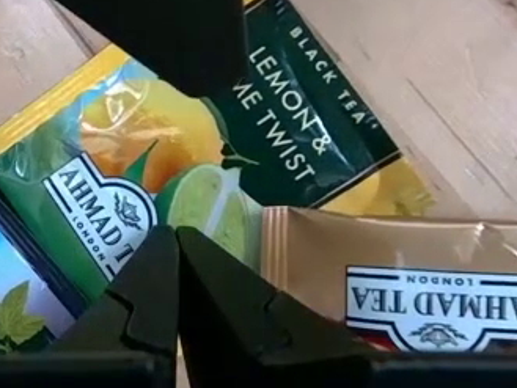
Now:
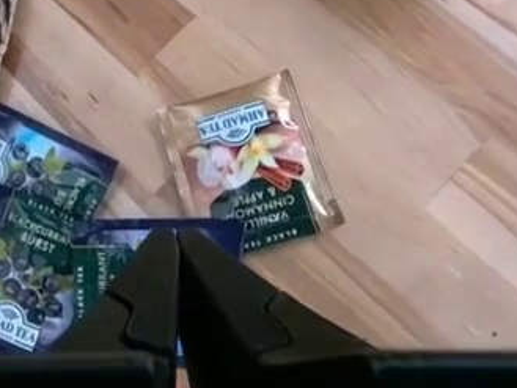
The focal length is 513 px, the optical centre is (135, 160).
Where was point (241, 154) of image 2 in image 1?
out of view
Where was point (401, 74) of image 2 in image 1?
out of view
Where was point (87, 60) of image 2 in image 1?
out of view
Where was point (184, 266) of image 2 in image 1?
on the gripper
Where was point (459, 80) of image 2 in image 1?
out of view
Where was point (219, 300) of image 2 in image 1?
on the gripper
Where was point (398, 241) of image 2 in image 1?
out of view
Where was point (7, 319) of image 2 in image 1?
out of view
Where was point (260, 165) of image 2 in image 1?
out of view
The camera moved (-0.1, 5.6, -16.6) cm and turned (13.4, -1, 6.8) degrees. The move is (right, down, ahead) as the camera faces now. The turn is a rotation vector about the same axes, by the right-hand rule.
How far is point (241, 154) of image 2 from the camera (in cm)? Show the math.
Same point in image 1: out of view, so can't triangulate
Depth by eye ≈ 23.5 cm
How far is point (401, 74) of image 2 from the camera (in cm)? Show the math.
Same point in image 1: out of view, so can't triangulate
Depth by eye ≈ 23.3 cm
